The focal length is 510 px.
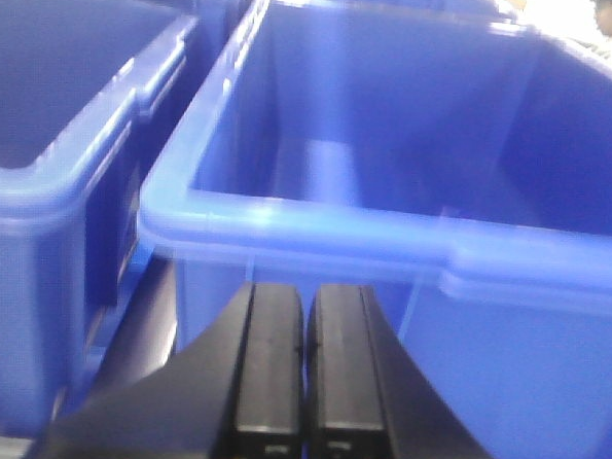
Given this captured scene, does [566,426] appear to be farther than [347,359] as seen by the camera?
Yes

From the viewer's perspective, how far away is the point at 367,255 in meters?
0.19

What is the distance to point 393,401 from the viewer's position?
0.257 feet

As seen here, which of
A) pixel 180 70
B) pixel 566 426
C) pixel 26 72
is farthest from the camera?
pixel 26 72

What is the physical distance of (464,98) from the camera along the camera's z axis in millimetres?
614

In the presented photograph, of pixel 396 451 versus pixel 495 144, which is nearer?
pixel 396 451

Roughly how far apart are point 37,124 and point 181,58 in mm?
225

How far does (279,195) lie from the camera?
1.725 feet

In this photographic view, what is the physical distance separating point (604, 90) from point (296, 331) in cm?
47.1

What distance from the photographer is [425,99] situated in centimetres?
61.4

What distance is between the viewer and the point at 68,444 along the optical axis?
5.8 centimetres

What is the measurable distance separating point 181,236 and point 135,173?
0.525 feet

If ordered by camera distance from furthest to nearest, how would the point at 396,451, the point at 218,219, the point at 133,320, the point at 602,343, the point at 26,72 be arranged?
the point at 26,72, the point at 133,320, the point at 602,343, the point at 218,219, the point at 396,451

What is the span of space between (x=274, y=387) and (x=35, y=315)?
0.573 ft

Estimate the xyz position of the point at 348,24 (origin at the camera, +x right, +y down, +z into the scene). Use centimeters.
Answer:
(4.8, -23.3, 56.9)

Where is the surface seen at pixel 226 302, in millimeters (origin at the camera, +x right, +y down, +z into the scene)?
(-32, 29, 206)

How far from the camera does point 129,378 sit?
301 mm

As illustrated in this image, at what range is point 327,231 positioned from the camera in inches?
7.34

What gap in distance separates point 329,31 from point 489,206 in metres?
0.27

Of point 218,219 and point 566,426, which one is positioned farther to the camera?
point 566,426

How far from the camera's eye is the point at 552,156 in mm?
530

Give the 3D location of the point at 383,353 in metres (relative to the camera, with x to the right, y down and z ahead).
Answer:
(0.014, 0.022, 0.093)

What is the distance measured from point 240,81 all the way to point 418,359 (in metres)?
0.20
